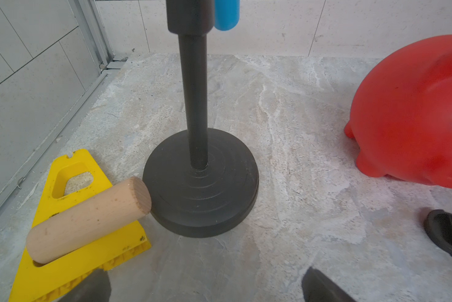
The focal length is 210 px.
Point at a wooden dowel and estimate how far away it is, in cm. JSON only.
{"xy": [90, 220], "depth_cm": 14.4}
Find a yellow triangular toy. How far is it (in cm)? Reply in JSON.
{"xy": [64, 274], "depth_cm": 14.3}
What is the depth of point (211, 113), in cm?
26.1
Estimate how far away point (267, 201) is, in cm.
18.4
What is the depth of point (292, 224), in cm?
17.0
